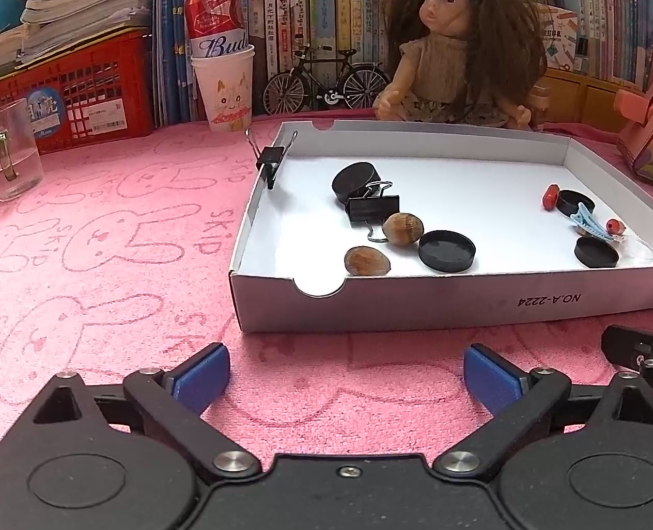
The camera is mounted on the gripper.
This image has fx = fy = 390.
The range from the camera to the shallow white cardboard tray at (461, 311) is 17 cm.
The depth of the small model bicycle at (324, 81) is 48 cm.
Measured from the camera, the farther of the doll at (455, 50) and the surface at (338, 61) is the surface at (338, 61).
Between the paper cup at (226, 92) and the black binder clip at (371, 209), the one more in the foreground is the black binder clip.
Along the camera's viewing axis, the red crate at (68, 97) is 42 cm out.
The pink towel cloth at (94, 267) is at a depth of 22 cm.
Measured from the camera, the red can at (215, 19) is 35 cm away.
